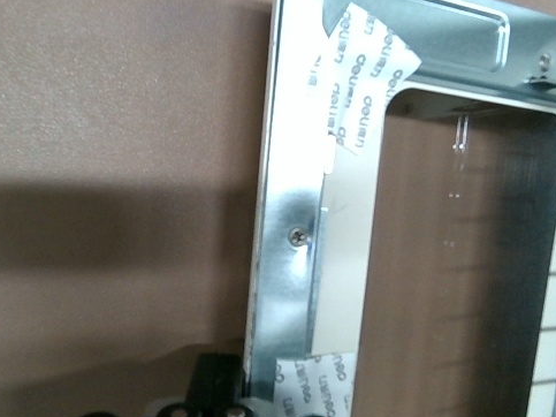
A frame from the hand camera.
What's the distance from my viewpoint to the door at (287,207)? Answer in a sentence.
The door at (287,207) is at a depth of 131 millimeters.
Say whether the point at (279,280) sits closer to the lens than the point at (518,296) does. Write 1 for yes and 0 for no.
1
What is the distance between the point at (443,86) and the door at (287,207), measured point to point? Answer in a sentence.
The point at (443,86) and the door at (287,207) sit about 71 millimeters from each other.
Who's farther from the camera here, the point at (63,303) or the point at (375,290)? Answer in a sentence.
Between the point at (63,303) and the point at (375,290), the more distant from the lens is the point at (375,290).
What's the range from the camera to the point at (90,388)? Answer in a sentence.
The distance from the camera to the point at (90,388) comes out to 151 millimeters.
